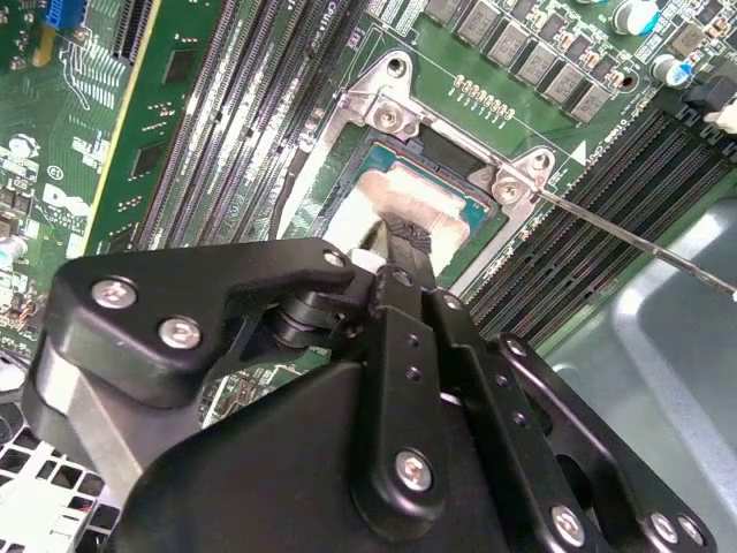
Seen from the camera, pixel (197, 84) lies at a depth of 134 mm.
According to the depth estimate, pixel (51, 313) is 65 mm from the camera.
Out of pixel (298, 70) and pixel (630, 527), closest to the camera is pixel (630, 527).
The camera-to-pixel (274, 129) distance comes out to 144 mm.
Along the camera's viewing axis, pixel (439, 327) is 115 mm out.
